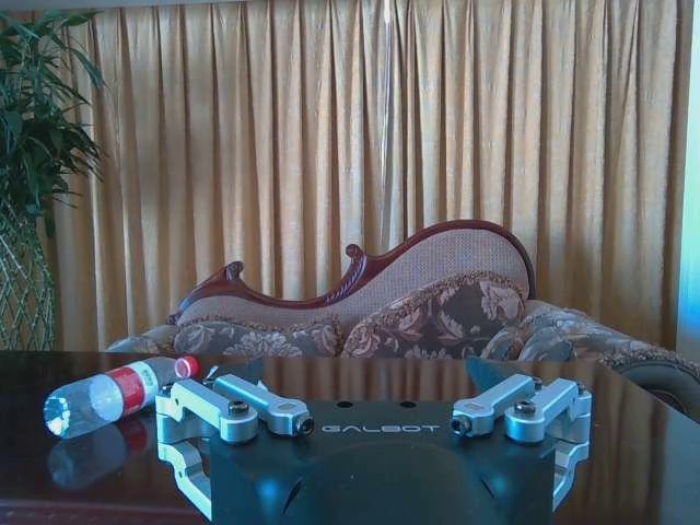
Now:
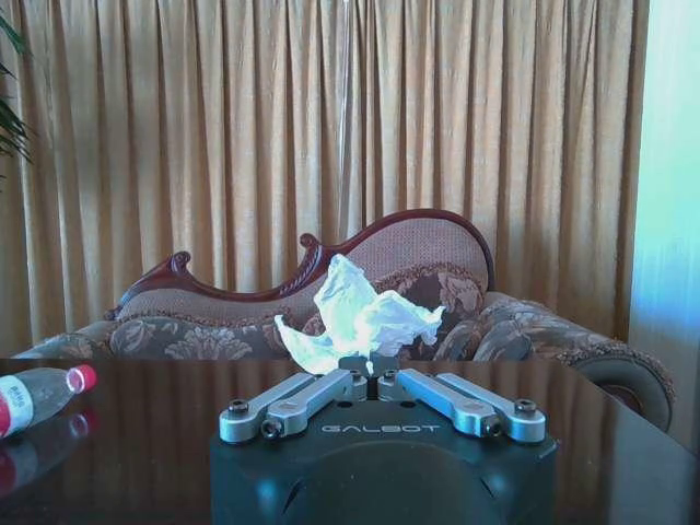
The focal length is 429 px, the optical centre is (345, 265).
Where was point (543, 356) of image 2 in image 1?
[584, 360]
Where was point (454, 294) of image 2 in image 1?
[496, 302]
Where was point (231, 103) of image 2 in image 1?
[279, 122]
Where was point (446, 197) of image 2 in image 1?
[486, 208]
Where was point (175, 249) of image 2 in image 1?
[227, 259]
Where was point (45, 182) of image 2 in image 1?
[111, 198]
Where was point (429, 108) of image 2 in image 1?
[468, 122]
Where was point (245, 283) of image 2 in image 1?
[291, 291]
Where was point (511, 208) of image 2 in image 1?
[552, 217]
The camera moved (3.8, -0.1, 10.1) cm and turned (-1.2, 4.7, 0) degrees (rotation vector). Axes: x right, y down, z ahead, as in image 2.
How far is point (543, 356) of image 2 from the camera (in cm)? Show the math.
Match in image 1: (584, 360)
Lens distortion: small
Without the rotation = (584, 360) rotated by (1.2, -4.7, 0) degrees = (539, 347)
Shift in y = 347 - 356 = -9 px, too small to triangulate
Depth ≈ 107.5 cm
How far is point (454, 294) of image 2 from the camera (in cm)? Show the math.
Match in image 1: (496, 302)
Lens distortion: small
Without the rotation = (496, 302) rotated by (1.2, -4.7, 0) degrees = (457, 292)
Shift in x = 457 - 454 = 3 px, too small to triangulate
Depth ≈ 159.6 cm
